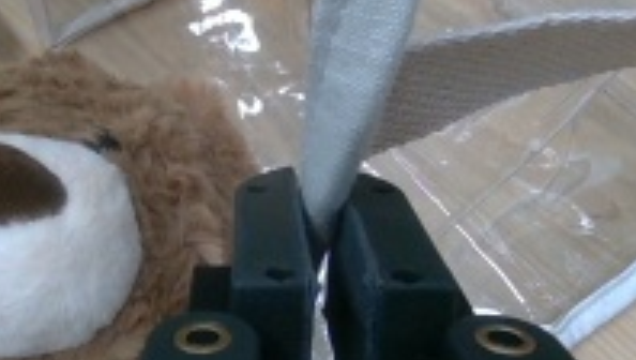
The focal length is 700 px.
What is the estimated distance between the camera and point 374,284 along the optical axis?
3.11 inches

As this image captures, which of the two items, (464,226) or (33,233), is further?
(464,226)

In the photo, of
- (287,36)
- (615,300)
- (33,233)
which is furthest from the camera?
(287,36)

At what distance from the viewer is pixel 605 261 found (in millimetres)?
268

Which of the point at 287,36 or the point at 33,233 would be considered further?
the point at 287,36

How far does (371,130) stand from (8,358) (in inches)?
4.68

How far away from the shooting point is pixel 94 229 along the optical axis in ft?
0.552

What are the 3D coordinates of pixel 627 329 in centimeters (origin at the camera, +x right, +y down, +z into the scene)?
(10.7, 5.2, 25.3)

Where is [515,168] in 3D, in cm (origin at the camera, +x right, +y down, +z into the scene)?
(7.9, -0.4, 29.3)

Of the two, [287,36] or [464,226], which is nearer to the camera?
[464,226]

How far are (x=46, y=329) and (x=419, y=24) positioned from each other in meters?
0.239

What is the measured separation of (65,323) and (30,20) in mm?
226

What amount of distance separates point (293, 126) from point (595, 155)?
0.406 ft

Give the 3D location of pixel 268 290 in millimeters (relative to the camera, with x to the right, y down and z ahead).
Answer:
(-6, 12, 77)

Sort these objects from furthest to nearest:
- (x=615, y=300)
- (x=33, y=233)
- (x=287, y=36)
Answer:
(x=287, y=36) → (x=615, y=300) → (x=33, y=233)

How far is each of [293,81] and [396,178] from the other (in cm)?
6.9

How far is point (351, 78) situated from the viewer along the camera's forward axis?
88 millimetres

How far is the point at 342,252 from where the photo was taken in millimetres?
97

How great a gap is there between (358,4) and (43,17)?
29.6 cm

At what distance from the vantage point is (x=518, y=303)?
25.7 centimetres

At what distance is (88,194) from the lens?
0.558 ft

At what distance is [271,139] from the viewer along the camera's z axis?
29.9 cm

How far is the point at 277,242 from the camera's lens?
3.40 inches
